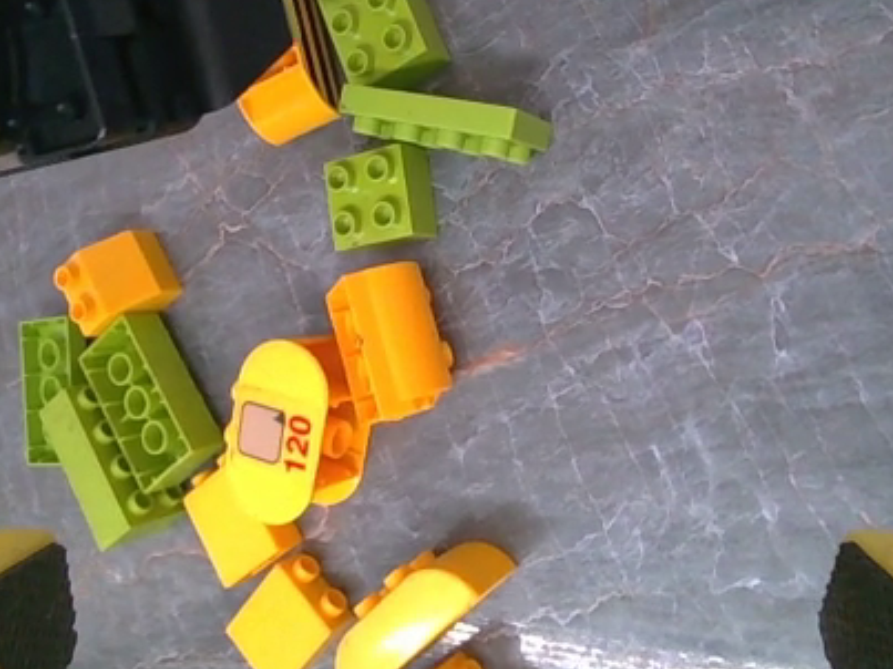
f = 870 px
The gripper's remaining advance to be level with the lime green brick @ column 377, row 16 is 231 mm.
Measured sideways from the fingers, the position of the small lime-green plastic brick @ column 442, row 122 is 1 mm to the left.
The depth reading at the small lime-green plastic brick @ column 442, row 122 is 269 mm.
